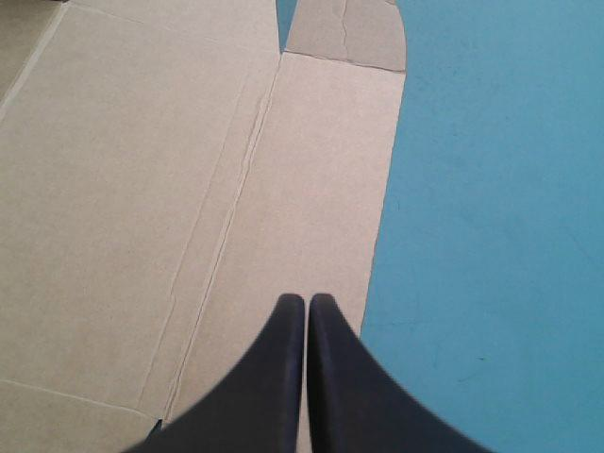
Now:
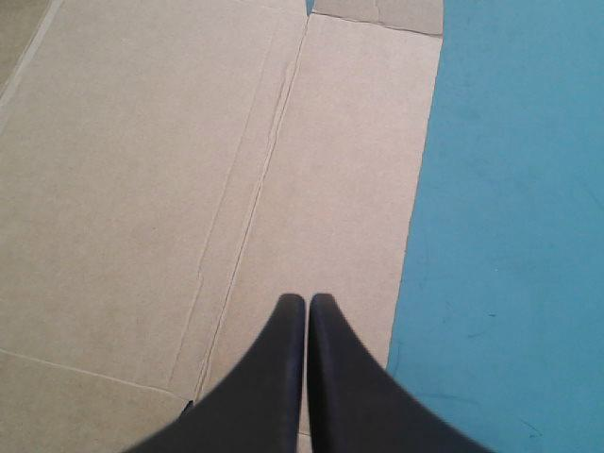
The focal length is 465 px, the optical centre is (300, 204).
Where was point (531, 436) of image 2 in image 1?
out of view
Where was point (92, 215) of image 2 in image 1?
[69, 240]
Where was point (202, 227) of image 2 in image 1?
[176, 251]
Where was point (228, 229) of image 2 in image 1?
[201, 252]
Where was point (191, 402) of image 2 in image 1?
[160, 421]
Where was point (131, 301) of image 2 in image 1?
[104, 323]
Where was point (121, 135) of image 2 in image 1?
[100, 164]
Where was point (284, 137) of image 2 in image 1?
[256, 165]
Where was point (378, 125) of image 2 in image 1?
[346, 153]
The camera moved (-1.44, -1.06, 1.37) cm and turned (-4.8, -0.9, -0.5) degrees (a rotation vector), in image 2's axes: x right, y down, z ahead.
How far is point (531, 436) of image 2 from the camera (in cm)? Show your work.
In image 1: out of view, so can't triangulate
Estimated depth: about 25.1 cm
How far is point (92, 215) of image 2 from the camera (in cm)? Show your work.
In image 1: (69, 240)
Lens distortion: small
With the camera's turn undone = (69, 240) rotated by (4.8, 0.9, 0.5) degrees = (79, 199)
Disparity in y = 199 - 215 = -16 px
Pixels from centre = 199 - 204 = -5 px
Depth = (focal length * move down - pixels from centre * move ahead) / disparity = (465 * (-1.06) - (-5) * 1.37) / (-16) = (-492.9 - (-6.85)) / (-16) = -486.05 / (-16) = 30.4 cm
